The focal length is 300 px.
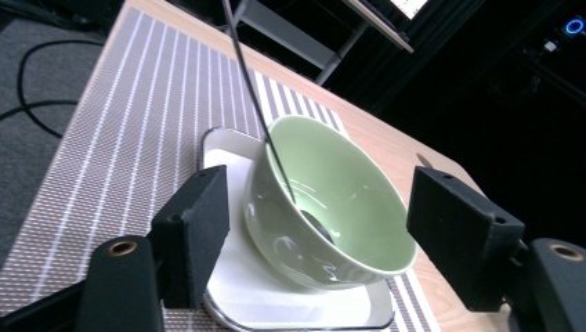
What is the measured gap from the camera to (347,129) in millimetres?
452

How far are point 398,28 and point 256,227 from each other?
2342 millimetres

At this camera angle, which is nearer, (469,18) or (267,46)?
(469,18)

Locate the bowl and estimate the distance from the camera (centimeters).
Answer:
[332, 208], 24.6 centimeters

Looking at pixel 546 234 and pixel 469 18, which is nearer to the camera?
pixel 546 234

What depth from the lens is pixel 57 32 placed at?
1185 mm

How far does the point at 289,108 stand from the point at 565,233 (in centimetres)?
142.2

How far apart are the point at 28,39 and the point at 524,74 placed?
6.942ft

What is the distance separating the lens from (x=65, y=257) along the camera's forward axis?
0.442 ft

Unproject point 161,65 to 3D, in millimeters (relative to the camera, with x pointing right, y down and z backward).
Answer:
(-120, -92, -275)

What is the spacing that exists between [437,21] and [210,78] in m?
2.501

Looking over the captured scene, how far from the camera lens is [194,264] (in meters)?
0.069

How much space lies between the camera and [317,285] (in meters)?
0.170

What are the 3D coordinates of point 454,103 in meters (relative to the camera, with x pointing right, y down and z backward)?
(0.862, -0.331, -1.581)

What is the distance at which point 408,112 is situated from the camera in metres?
1.677

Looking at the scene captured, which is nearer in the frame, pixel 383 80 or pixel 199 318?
pixel 199 318

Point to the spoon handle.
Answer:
(252,97)

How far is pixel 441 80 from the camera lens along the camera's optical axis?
156.5 centimetres

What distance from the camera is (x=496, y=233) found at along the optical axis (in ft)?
0.216
